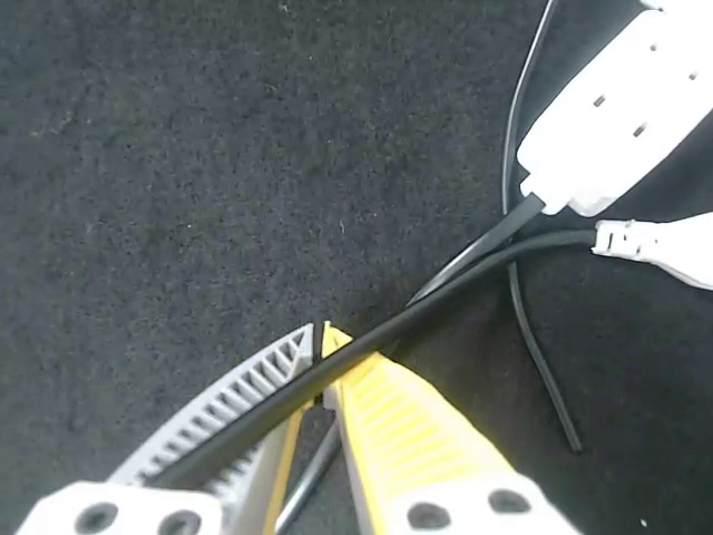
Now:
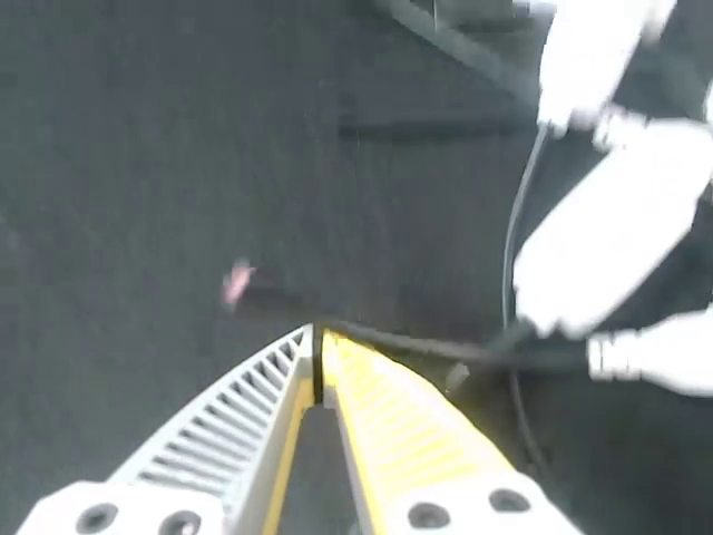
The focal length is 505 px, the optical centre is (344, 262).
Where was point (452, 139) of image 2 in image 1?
out of view
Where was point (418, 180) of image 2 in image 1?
[407, 19]
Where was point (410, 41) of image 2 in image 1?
out of view
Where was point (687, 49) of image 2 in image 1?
out of view
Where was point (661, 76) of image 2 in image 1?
out of view
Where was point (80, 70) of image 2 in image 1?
out of view
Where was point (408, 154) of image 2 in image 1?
out of view
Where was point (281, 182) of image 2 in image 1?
[238, 25]
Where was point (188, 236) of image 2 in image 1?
[129, 96]
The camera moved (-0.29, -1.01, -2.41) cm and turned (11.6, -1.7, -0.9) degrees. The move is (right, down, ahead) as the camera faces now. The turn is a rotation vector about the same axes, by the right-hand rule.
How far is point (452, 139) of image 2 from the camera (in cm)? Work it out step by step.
In image 1: out of view, so can't triangulate
Depth by eye ≈ 19.5 cm
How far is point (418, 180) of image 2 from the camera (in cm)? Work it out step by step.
In image 1: (407, 19)
Lens distortion: small
Without the rotation = (407, 19) rotated by (-11.6, 1.7, 0.9) degrees = (420, 136)
Parallax in y = 136 − 180 = -44 px
Pixels from centre = 136 − 262 = -126 px
Depth = (focal length × move down − pixels from centre × move ahead) / parallax = (505 × (-1.01) − (-126) × (-2.41)) / (-44) = (-510.05 − 303.66) / (-44) = -813.71 / (-44) = 18.5 cm
